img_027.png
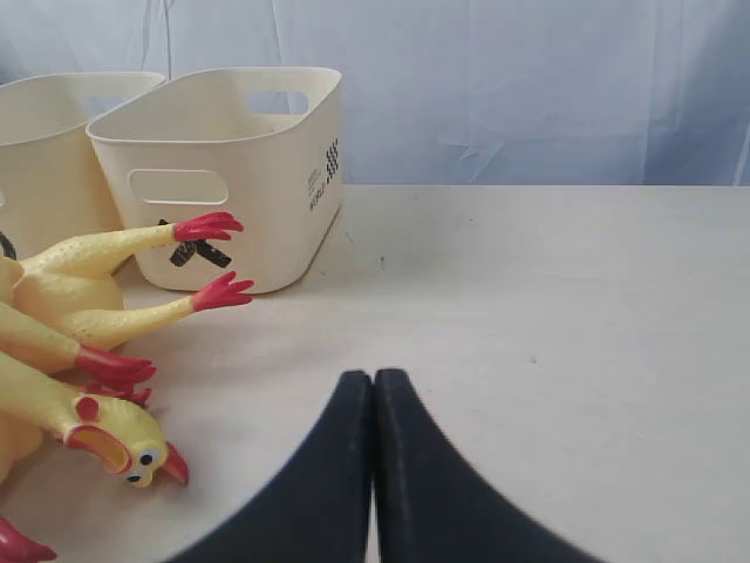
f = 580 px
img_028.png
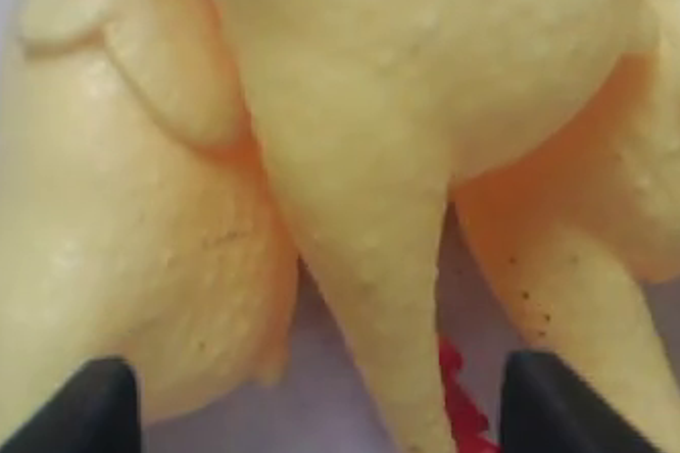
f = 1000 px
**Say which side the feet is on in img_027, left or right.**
Left.

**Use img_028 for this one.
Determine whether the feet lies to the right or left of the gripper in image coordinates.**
Right.

